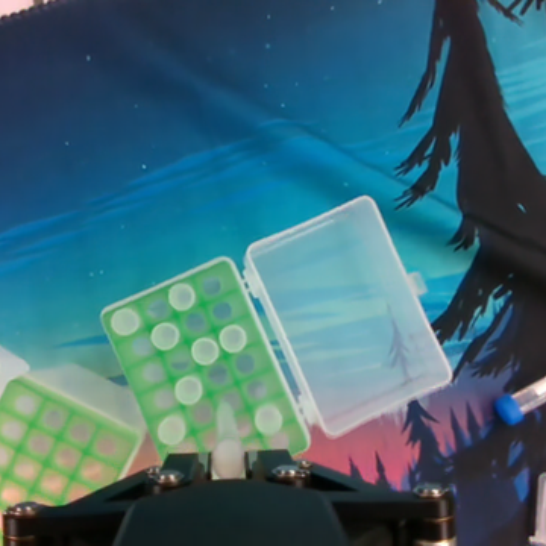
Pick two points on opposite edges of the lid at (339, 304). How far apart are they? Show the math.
Actual size ~ 16.0 cm
Edge pixels: (303, 225), (388, 412)
Size in pixels = sqrt((388 - 303)**2 + (412 - 225)**2) = 205 px
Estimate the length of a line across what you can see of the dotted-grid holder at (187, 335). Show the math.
Actual size ~ 8.5 cm
Edge pixels: (140, 407), (270, 350)
Size in pixels = sqrt((270 - 140)**2 + (407 - 350)**2) = 142 px
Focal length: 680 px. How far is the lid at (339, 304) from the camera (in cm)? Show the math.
Distance from the camera = focal length * actual size / size in pixels = 680 * 16.0 / 205 = 53.1 cm
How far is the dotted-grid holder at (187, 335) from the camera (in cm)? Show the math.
Distance from the camera = focal length * actual size / size in pixels = 680 * 8.5 / 142 = 40.7 cm
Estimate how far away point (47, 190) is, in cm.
54.3
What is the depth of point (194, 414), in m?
0.403
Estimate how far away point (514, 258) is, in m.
0.527
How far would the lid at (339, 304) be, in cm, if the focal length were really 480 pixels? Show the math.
Distance from the camera = focal length * actual size / size in pixels = 480 * 16.0 / 205 = 37.5 cm
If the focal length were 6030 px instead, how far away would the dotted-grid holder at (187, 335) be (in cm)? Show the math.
Distance from the camera = focal length * actual size / size in pixels = 6030 * 8.5 / 142 = 361.0 cm
